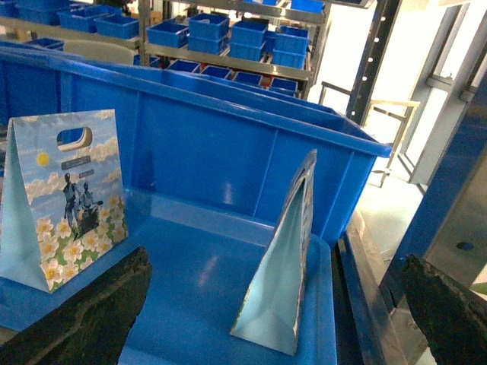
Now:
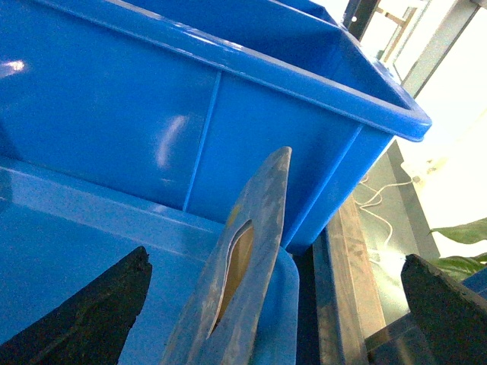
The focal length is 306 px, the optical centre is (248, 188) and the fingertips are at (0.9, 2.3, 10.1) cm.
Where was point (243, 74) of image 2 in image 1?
[289, 129]
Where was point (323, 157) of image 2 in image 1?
[335, 175]
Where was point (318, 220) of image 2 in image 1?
[338, 219]
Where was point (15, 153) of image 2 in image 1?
[154, 187]
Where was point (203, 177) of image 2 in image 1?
[265, 196]
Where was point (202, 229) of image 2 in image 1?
[266, 225]
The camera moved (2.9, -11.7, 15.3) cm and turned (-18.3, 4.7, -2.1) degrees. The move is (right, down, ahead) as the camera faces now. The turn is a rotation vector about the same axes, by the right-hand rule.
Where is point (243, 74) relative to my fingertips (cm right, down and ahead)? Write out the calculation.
In image 1: (289, 129)
Lens distortion: small
With the camera's turn undone = (289, 129) rotated by (18.3, -4.7, 2.1) degrees = (271, 19)
Shift in y = 19 - 74 = -55 px
Pixels from centre = 19 - 188 = -169 px
Depth = (focal length × move down - pixels from centre × move ahead) / shift = (306 × (-11.7) - (-169) × 15.3) / (-55) = (-3580.2 - (-2585.7)) / (-55) = -994.5 / (-55) = 18.1 cm
Right of the camera = (x - centre x) × depth / focal length = (243 - 248) × 18.1 / 306 = -0.3 cm
Down from the camera = (y - centre y) × depth / focal length = (74 - 188) × 18.1 / 306 = -6.7 cm
From the fingertips = (right, down, depth) - fingertips = (-0.3, -6.7, 18.1) - (0.9, 2.3, 10.1) = (-1.2, -9.0, 8.0) cm
Between the fingers? no
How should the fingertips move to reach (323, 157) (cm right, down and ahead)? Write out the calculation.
In image 1: (335, 175)
Lens distortion: small
With the camera's turn undone = (335, 175) rotated by (18.3, -4.7, 2.1) degrees = (315, 77)
Shift in y = 77 - 157 = -80 px
Pixels from centre = 77 - 188 = -111 px
Depth = (focal length × move down - pixels from centre × move ahead) / shift = (306 × (-11.7) - (-111) × 15.3) / (-80) = (-3580.2 - (-1698.3)) / (-80) = -1881.9 / (-80) = 23.5 cm
Right of the camera = (x - centre x) × depth / focal length = (323 - 248) × 23.5 / 306 = 5.8 cm
Down from the camera = (y - centre y) × depth / focal length = (157 - 188) × 23.5 / 306 = -2.4 cm
From the fingertips = (right, down, depth) - fingertips = (5.8, -2.4, 23.5) - (0.9, 2.3, 10.1) = (4.9, -4.7, 13.4) cm
Between the fingers? no
